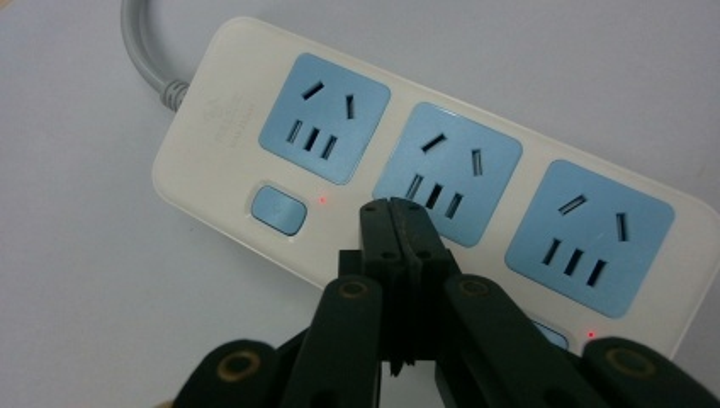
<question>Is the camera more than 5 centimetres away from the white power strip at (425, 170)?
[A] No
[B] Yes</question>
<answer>B</answer>
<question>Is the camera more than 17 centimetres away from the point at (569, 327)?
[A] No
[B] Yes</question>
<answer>A</answer>
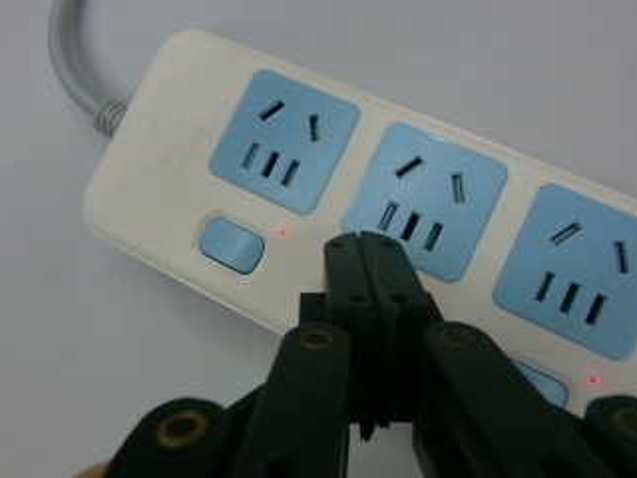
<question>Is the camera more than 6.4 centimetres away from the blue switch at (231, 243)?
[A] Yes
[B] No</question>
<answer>A</answer>
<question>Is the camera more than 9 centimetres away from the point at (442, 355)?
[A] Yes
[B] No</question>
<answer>B</answer>
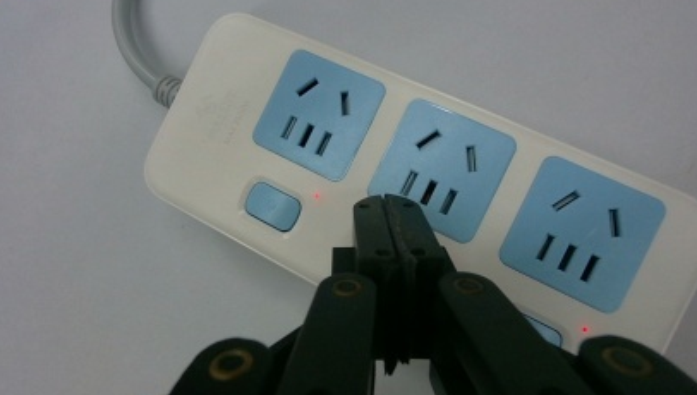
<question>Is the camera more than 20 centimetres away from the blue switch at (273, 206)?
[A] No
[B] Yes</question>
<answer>A</answer>
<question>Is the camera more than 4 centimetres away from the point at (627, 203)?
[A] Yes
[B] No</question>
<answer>A</answer>
